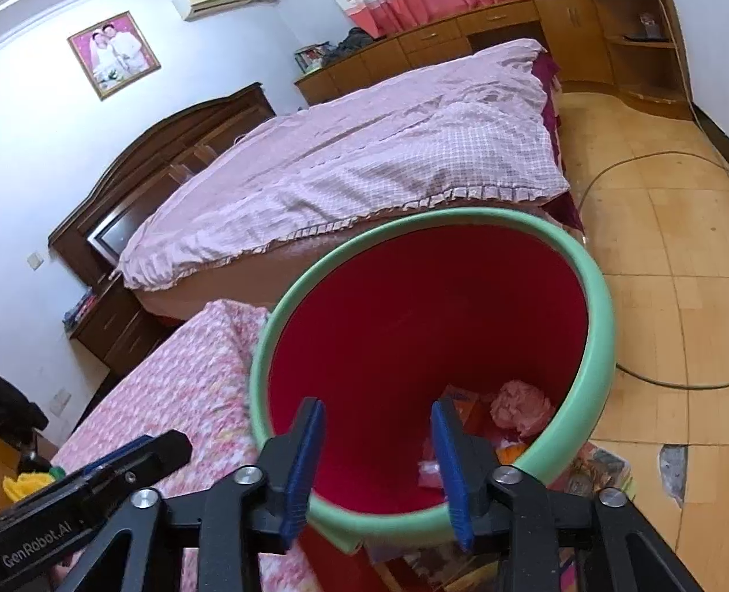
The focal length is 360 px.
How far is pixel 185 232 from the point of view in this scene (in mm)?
1268

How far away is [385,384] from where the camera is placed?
0.365 meters

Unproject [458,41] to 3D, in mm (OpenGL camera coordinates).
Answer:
(681, 1947, -2137)

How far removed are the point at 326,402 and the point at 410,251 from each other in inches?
5.97

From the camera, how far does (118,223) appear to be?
69.14 inches

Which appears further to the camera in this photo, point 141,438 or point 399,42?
point 399,42

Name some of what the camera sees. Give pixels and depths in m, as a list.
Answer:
- red bin [591, 335]: 0.137 m

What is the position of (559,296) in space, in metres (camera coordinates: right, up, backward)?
(0.133, 0.001, -0.218)

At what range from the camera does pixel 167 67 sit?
6.479 ft

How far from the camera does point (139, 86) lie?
72.25 inches

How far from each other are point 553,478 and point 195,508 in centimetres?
13.2

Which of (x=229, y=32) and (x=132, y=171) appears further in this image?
(x=229, y=32)

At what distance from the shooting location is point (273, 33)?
273.7cm

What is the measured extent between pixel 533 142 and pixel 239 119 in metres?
2.585

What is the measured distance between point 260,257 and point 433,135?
499 millimetres

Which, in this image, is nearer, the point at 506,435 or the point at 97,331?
the point at 506,435

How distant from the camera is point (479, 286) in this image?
0.990ft

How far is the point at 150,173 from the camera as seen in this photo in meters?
1.962
